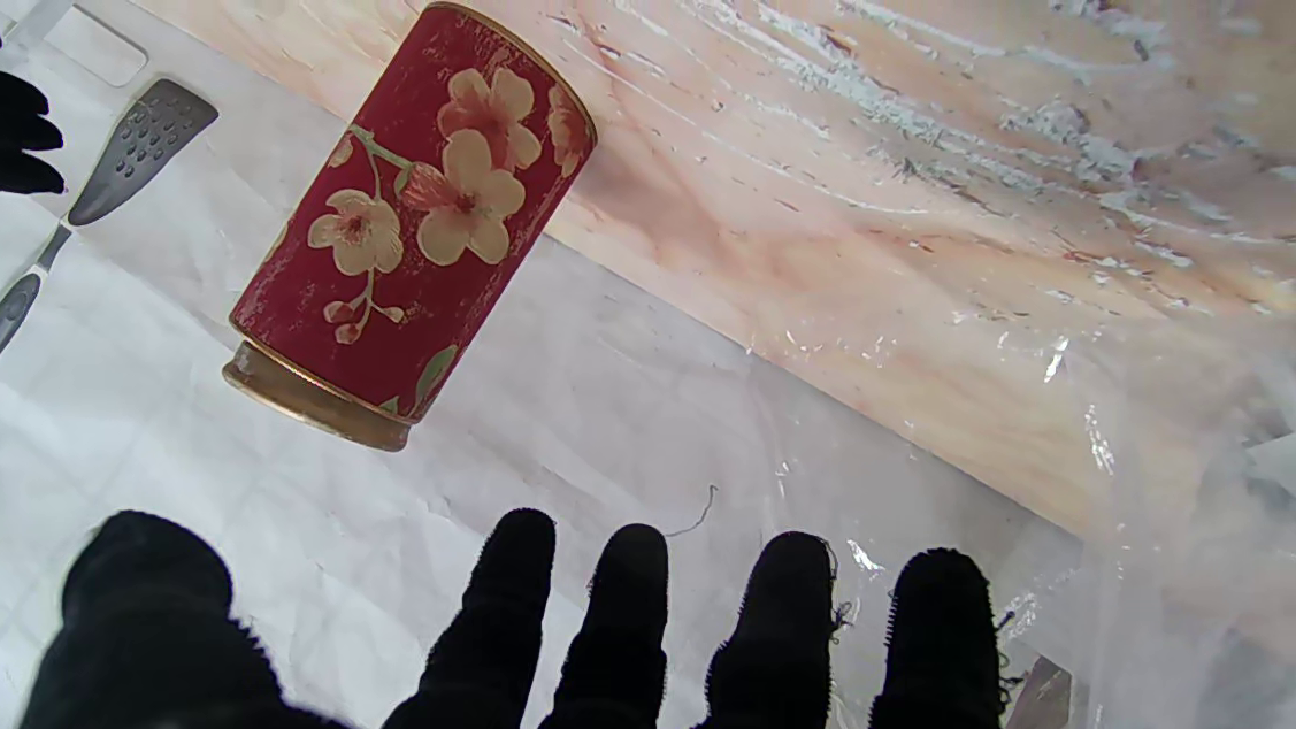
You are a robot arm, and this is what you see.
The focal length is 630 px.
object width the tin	97mm
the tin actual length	190mm
